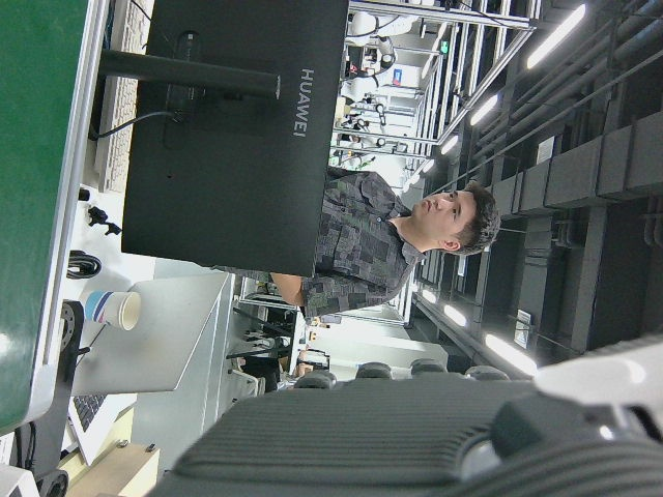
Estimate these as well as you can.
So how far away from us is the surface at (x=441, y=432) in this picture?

8.6 cm from the camera.

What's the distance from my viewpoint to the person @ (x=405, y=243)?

Roughly 122.4 cm.

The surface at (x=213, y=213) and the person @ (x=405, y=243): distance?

Looks like 58.7 cm.

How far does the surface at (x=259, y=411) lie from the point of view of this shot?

I'd say 9.9 cm.

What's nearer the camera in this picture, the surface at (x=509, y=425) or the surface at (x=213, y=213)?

The surface at (x=509, y=425) is in front.

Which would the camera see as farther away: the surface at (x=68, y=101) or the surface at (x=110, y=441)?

The more distant is the surface at (x=110, y=441).

